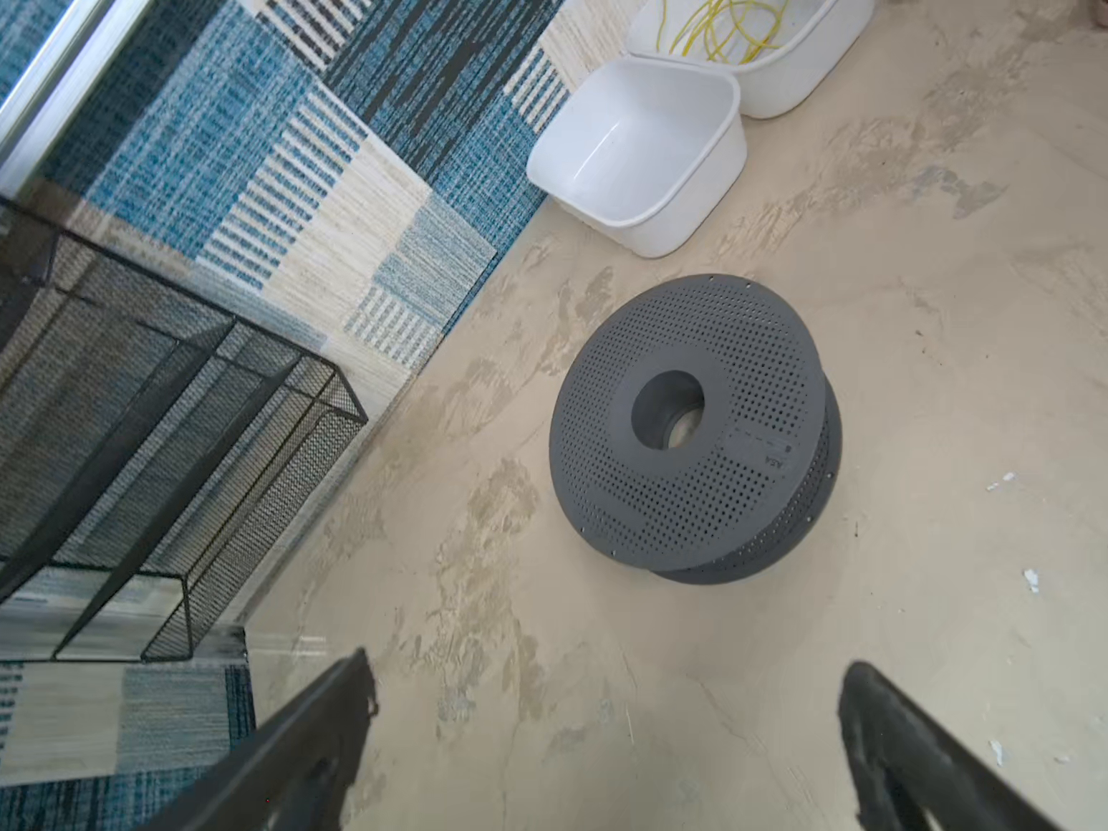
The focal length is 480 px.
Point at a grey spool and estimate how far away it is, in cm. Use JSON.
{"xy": [699, 511], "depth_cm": 28.8}
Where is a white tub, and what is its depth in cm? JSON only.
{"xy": [637, 156], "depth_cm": 56.1}
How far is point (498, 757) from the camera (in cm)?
37.5
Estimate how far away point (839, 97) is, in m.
0.434
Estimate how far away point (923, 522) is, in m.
0.283
